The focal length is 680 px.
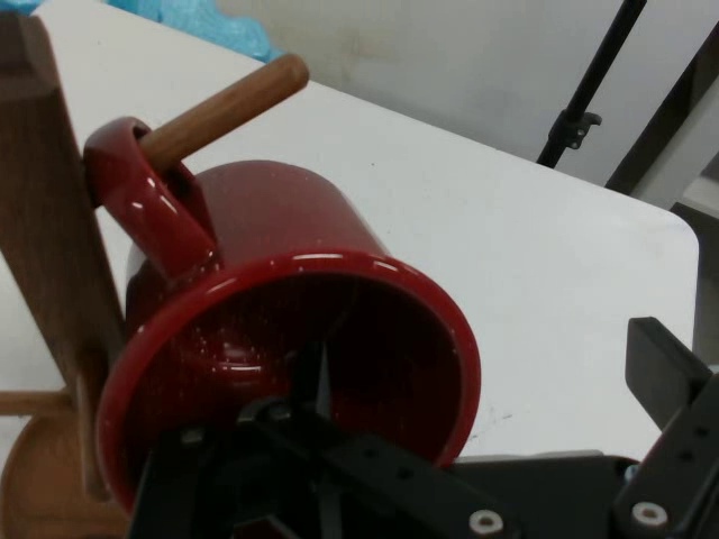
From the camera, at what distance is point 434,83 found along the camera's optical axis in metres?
1.05

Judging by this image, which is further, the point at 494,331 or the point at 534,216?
the point at 534,216

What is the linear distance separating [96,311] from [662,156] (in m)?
1.02

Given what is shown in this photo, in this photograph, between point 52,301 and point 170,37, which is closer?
point 52,301

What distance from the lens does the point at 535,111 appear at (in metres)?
1.04

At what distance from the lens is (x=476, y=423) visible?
0.44 meters

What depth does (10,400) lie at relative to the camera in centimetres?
24.4

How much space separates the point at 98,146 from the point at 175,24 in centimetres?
61.6

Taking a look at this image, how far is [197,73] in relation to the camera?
589 mm

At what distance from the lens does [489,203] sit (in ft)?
1.81

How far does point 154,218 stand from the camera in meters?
0.15

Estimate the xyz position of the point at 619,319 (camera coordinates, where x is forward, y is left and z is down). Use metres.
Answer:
(0.501, -0.190, 0.037)

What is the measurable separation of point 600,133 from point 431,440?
3.053ft

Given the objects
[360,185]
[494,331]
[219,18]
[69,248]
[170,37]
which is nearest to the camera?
[69,248]

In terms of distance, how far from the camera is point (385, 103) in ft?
3.65

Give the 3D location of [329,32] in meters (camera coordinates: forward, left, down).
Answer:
(1.034, 0.046, -0.359)

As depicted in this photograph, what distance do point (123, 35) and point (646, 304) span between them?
489mm

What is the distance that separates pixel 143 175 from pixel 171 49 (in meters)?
0.49

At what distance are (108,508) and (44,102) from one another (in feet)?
0.94

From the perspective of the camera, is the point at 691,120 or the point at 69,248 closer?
the point at 69,248

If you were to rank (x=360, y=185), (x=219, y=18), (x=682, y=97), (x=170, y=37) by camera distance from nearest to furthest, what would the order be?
(x=360, y=185)
(x=170, y=37)
(x=219, y=18)
(x=682, y=97)

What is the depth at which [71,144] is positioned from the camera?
0.464ft

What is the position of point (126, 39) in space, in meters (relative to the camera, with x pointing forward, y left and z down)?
(0.598, 0.204, -0.200)
